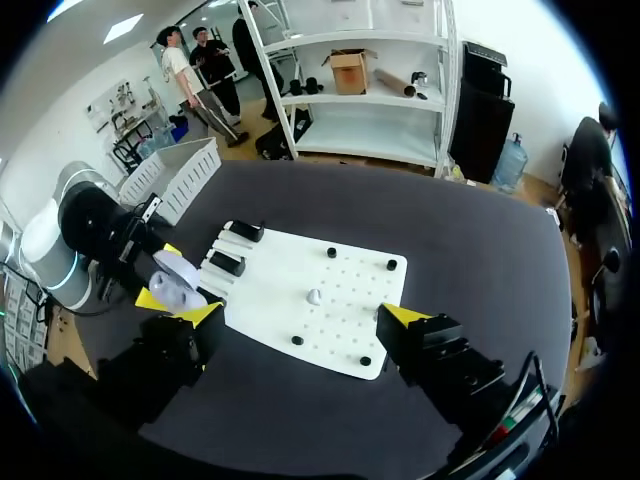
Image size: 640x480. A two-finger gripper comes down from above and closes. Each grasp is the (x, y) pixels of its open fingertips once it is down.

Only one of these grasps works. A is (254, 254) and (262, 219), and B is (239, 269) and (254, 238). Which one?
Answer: A

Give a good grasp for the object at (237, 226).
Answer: [[244, 246], [255, 224]]

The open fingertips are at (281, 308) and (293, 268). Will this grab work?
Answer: No

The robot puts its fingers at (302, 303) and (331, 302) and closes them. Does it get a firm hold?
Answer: Yes

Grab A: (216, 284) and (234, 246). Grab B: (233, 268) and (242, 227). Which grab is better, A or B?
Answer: A

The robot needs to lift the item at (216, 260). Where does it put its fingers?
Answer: [[225, 280], [238, 255]]

